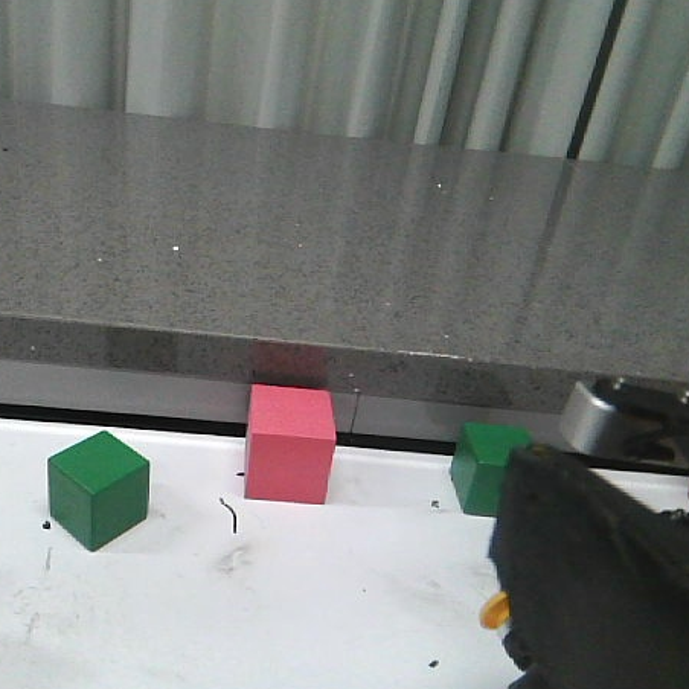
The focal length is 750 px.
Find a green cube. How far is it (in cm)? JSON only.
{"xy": [98, 476], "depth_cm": 47.6}
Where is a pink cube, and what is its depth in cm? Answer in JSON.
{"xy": [291, 438], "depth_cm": 51.4}
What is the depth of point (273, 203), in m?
0.82
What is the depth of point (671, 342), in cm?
61.9
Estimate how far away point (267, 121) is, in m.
1.11
